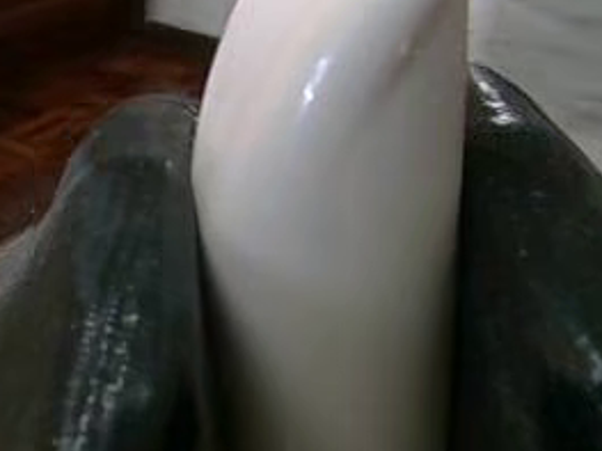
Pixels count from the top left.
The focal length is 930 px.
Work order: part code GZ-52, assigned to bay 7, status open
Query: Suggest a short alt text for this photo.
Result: Glossy pale object between dark gripper fingers
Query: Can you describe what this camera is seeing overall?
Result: A smooth, shiny, cream-white object fills the middle of the view, with a dark, glossy gripper finger on each side. Behind them, there is a reddish-brown surface that looks like wood at the upper left and something pale at the upper right. The picture is a bit blurry.
Query: How much distance separates the camera from the point at column 362, row 163, in cm? Answer in JSON.
Result: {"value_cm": 6.2}
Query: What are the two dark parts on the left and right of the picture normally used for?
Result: They look like gripper fingers, which are used for grasping and holding things.
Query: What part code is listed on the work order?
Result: GZ-52
Query: Along the viewing direction, how far away is the surface at column 275, row 420, in cm? Answer in JSON.
Result: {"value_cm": 7.1}
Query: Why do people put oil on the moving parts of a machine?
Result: Oil reduces friction, so the parts move smoothly and wear out more slowly.
